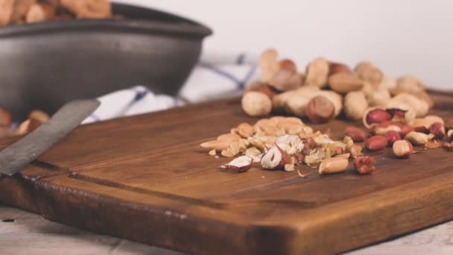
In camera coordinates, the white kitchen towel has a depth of 972 mm.
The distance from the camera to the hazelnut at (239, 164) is 647 mm.
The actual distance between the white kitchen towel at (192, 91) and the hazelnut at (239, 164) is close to 331 mm.
